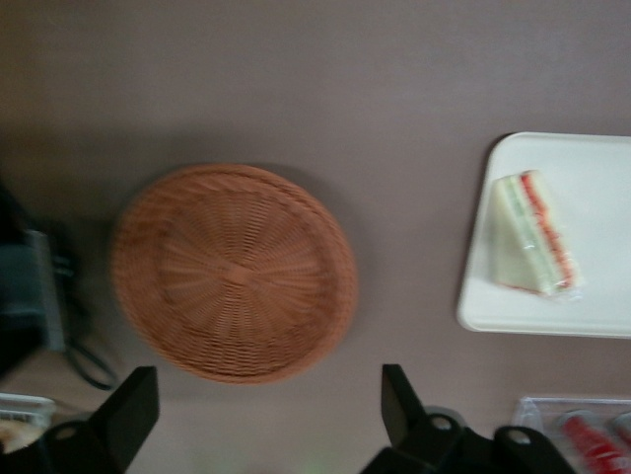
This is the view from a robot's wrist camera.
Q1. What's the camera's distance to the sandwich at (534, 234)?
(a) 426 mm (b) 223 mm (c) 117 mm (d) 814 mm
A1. a

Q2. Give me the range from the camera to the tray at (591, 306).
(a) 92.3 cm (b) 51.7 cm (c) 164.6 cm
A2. b

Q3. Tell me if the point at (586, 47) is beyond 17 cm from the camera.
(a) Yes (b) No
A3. a

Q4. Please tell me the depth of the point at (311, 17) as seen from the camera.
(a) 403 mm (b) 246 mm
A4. a

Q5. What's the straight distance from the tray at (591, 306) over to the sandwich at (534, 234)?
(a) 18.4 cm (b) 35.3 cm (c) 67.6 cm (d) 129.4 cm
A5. a

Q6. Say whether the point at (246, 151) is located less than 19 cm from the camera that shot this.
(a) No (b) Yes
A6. a

